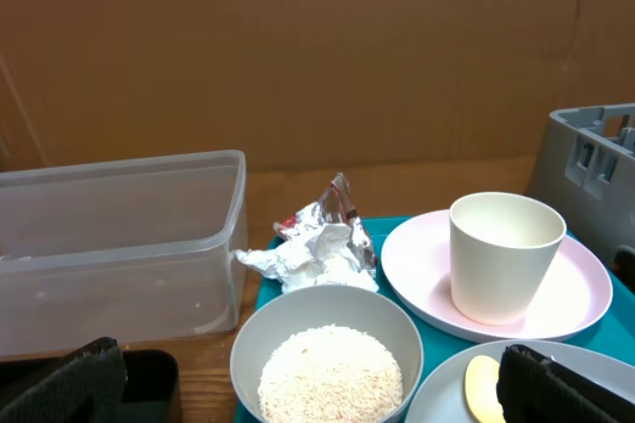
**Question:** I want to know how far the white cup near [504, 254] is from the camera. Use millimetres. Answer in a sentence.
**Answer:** The range from the camera to the white cup near [504, 254] is 258 mm.

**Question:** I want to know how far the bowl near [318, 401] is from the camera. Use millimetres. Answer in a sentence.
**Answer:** The range from the camera to the bowl near [318, 401] is 255 mm.

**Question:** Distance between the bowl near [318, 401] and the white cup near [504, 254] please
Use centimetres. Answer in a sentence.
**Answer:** From the bowl near [318, 401] to the white cup near [504, 254] it is 15.5 cm.

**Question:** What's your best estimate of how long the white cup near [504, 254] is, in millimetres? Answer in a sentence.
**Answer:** The estimate for the length of the white cup near [504, 254] is 103 mm.

